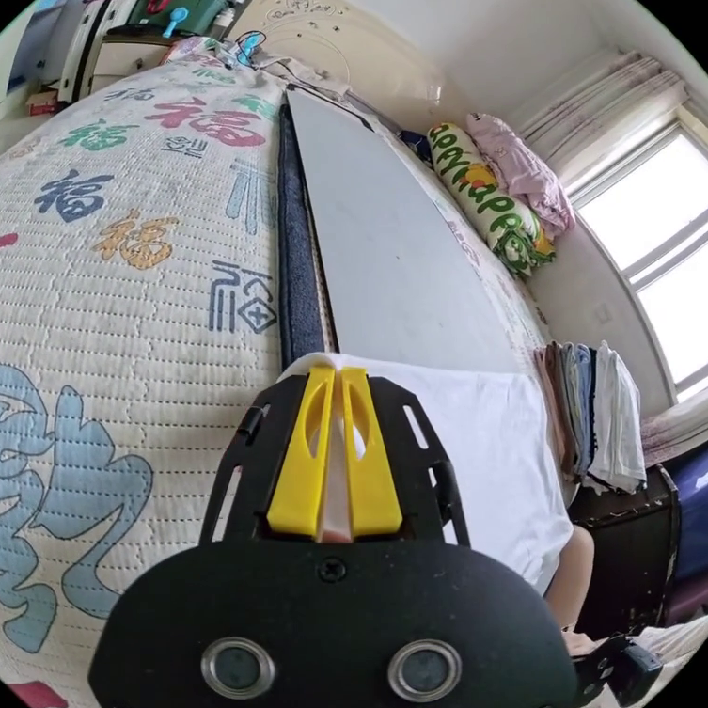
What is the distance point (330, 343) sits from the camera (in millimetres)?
261

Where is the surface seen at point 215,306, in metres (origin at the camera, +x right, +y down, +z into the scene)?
(-0.120, -0.043, 0.210)

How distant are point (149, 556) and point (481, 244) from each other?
153.3 cm

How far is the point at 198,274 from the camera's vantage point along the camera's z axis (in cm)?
21.1

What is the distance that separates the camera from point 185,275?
0.202m

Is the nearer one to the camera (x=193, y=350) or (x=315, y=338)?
(x=193, y=350)

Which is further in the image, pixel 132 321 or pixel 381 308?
pixel 381 308

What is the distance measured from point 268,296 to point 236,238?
0.268 feet

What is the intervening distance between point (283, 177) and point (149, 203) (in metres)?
0.218

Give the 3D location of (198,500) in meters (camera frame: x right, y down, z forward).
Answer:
(-0.105, 0.099, 0.144)

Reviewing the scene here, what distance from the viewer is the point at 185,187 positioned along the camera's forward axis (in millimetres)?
244

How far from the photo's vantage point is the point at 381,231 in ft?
1.451

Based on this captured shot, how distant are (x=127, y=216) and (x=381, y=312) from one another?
0.310 meters

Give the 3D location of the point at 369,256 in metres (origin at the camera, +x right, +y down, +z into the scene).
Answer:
(0.023, -0.142, 0.372)

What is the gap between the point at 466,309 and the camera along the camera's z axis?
1.713 feet

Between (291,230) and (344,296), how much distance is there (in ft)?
0.364

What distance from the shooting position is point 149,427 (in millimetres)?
144

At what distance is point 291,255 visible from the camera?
11.17 inches

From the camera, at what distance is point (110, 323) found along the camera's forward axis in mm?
148

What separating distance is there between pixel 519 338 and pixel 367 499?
3.064ft

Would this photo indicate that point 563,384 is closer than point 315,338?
No

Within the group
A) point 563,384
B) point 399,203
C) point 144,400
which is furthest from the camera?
point 563,384

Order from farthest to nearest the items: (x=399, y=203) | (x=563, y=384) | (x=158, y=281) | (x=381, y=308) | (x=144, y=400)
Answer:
(x=563, y=384), (x=399, y=203), (x=381, y=308), (x=158, y=281), (x=144, y=400)
